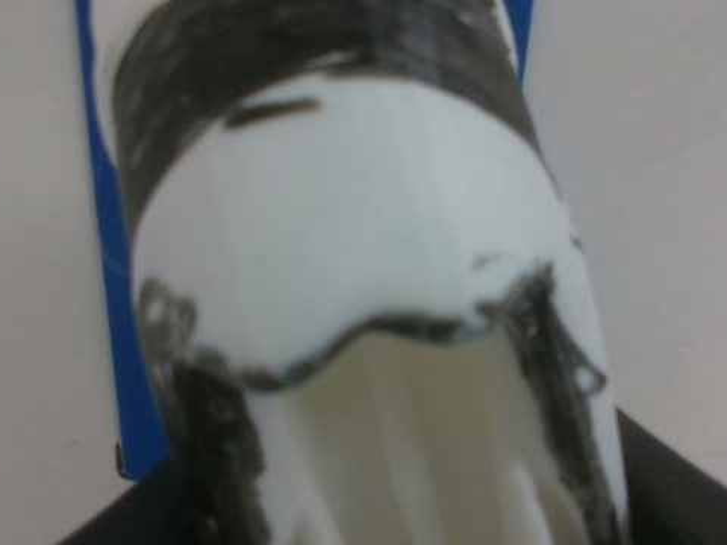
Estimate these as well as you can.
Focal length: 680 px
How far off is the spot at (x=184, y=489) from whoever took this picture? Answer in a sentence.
The distance from the camera to the spot at (x=184, y=489) is 86 millimeters.
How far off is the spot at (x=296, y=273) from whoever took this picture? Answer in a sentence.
The distance from the camera to the spot at (x=296, y=273) is 73 millimeters.
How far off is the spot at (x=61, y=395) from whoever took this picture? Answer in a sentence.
The distance from the camera to the spot at (x=61, y=395) is 187 millimeters.
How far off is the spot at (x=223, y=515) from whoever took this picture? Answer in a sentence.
The distance from the camera to the spot at (x=223, y=515) is 77 millimeters.
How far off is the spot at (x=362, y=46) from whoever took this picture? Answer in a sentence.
The distance from the camera to the spot at (x=362, y=46) is 83 millimeters.
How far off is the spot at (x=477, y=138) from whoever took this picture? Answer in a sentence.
The distance from the camera to the spot at (x=477, y=138) is 136 millimeters.
